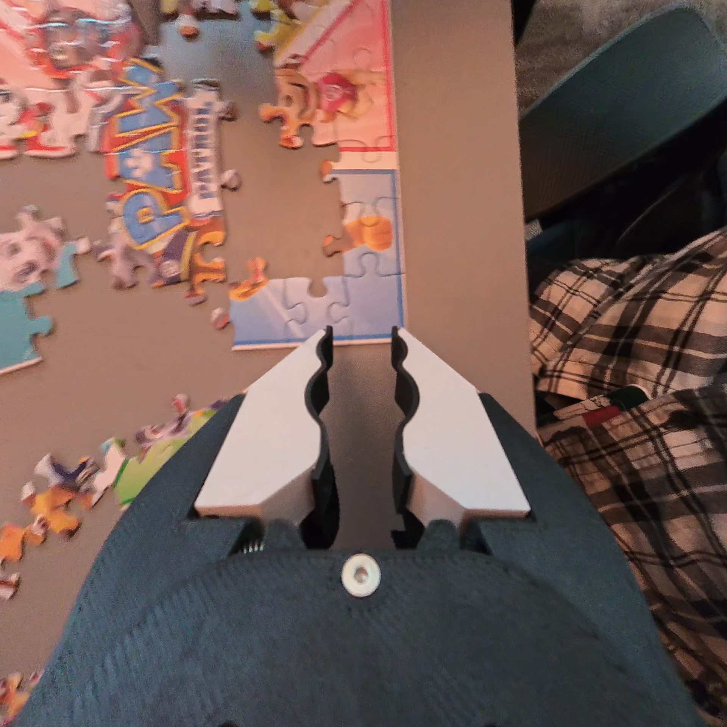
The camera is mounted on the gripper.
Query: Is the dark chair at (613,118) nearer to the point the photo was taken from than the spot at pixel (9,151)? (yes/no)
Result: no
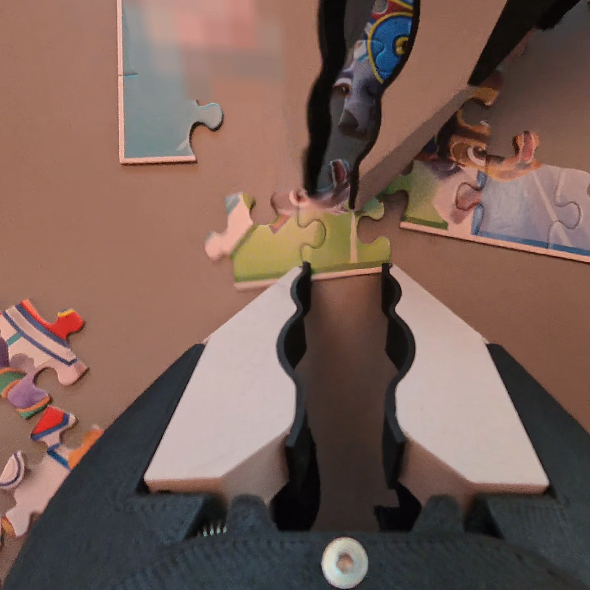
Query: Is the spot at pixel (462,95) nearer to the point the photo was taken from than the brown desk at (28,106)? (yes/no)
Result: yes
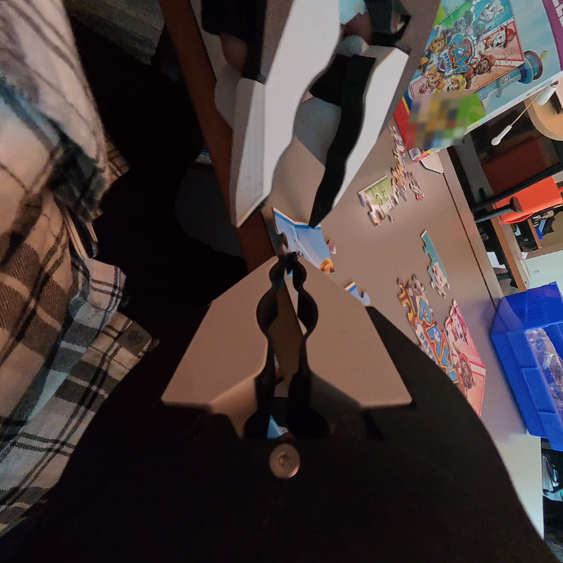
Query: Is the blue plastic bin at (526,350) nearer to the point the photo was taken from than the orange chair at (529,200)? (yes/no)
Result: yes
